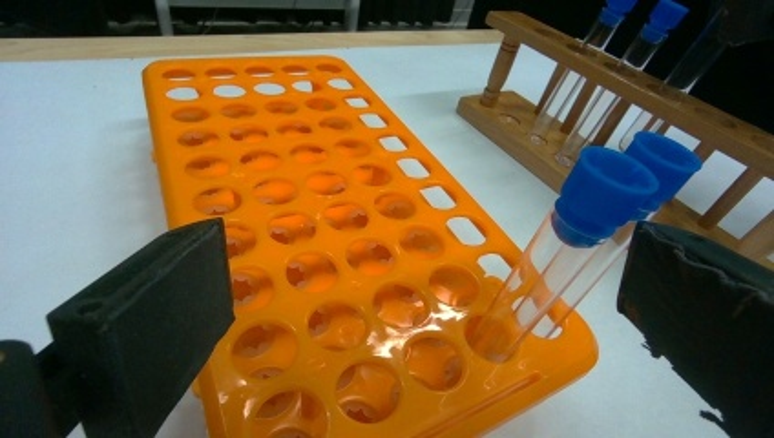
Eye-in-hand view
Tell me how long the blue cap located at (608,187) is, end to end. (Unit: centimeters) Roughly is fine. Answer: 2 cm end to end.
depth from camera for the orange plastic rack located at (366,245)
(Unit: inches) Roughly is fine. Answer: Depth: 6 in.
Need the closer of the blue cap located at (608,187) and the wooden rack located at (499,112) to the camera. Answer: The blue cap is in front.
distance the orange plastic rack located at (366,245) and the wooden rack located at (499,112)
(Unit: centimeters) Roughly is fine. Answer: Somewhere around 23 cm.
